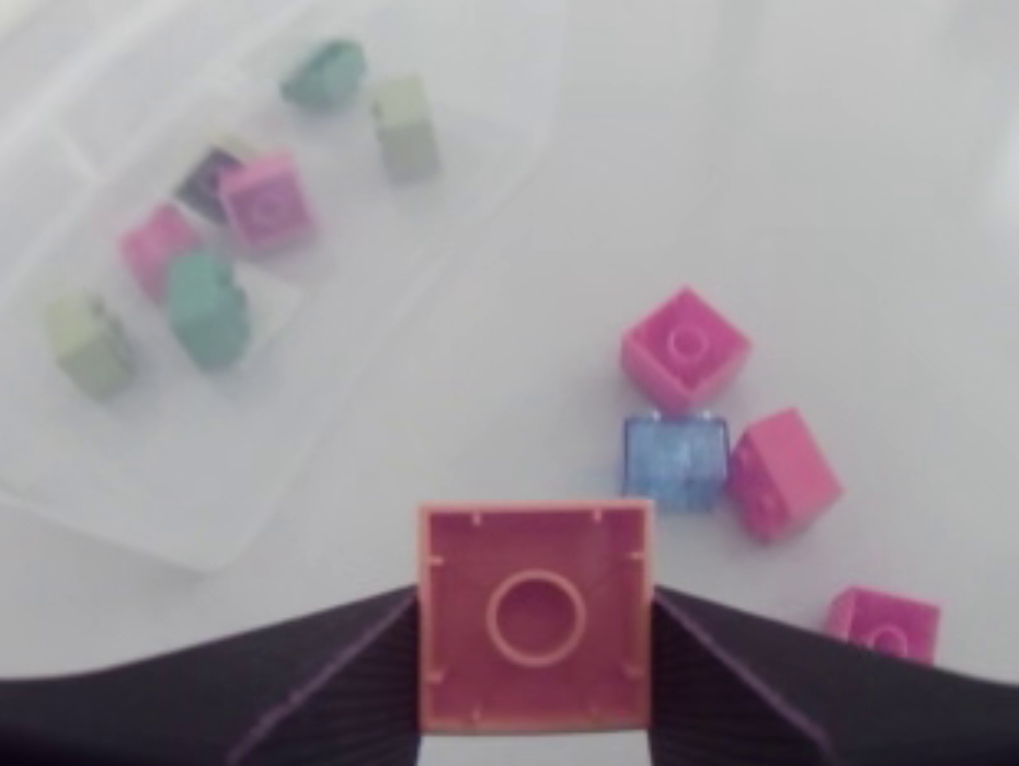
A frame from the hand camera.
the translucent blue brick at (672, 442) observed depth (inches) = 8.5
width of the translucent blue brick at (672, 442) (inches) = 1.2
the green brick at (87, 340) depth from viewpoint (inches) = 4.8
